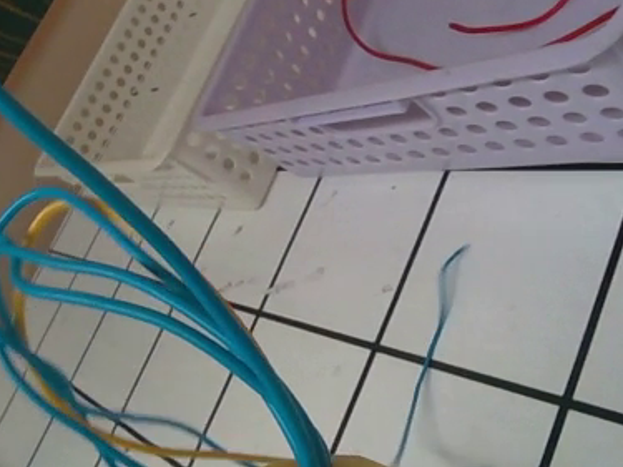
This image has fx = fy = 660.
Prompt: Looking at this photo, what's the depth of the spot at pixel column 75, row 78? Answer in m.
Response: Looks like 0.793 m.

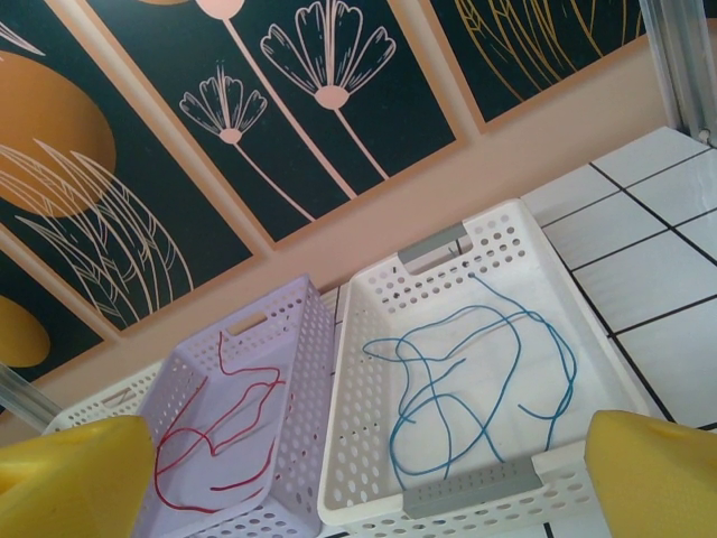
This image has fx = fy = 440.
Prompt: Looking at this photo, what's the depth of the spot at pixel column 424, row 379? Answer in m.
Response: Looks like 0.444 m.

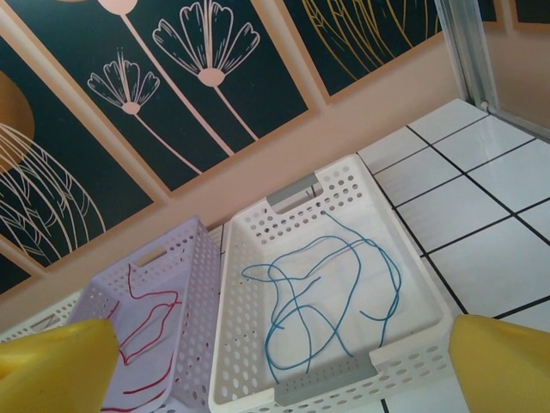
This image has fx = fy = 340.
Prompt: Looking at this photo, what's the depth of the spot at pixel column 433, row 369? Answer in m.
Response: Looks like 0.272 m.

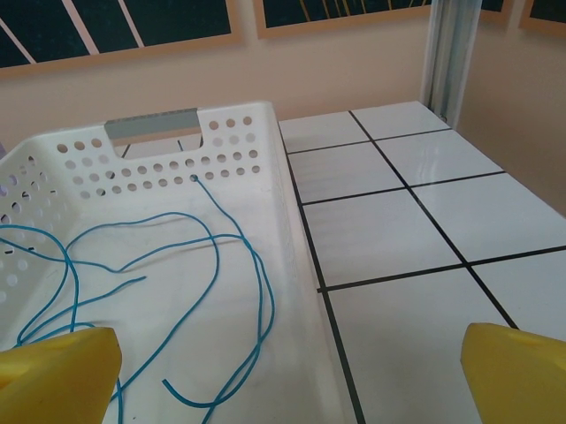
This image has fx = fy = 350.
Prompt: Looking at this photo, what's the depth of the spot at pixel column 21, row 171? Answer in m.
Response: Looks like 0.268 m.

